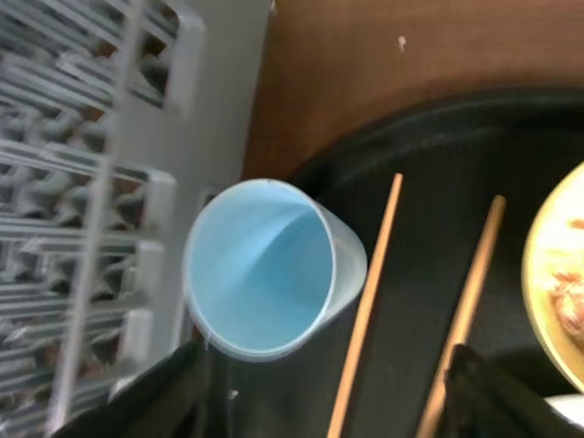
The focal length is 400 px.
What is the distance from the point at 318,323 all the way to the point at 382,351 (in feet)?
0.281

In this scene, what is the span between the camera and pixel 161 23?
0.231 meters

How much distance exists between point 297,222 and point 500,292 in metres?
0.119

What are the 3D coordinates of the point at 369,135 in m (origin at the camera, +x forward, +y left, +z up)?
(0.230, -0.046, 0.049)

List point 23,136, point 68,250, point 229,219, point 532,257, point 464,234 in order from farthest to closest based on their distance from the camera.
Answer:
point 23,136 > point 68,250 > point 464,234 > point 229,219 > point 532,257

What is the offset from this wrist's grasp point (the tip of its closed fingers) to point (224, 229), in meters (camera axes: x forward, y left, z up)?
(0.101, 0.040, 0.030)

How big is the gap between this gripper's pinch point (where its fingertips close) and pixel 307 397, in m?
0.171

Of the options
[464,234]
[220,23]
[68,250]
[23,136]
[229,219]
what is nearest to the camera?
[229,219]

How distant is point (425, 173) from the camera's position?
0.748ft

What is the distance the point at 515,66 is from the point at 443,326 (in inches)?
6.06

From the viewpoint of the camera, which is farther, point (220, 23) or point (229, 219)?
point (220, 23)

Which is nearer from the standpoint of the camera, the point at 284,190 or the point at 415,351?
the point at 284,190

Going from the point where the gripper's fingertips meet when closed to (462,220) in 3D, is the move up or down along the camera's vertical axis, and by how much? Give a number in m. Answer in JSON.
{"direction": "up", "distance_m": 0.034}

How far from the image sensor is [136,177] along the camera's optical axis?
0.226m

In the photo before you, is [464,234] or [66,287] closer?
[464,234]

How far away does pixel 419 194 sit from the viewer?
0.228m

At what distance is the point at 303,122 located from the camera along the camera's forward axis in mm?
272

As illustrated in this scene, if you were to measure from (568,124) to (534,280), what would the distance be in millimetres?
90

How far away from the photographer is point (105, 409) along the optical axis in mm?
65

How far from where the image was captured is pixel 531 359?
0.194 meters

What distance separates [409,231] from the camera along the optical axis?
0.752ft

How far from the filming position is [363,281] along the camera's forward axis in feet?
0.759

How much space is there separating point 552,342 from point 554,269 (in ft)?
0.140

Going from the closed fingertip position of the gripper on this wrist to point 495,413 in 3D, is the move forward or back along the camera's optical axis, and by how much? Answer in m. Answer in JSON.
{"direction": "back", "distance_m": 0.030}

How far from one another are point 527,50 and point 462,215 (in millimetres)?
101

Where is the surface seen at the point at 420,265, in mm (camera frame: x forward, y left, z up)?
(224, -75, -27)

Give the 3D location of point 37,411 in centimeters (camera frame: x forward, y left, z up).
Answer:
(34.1, 20.8, -15.9)
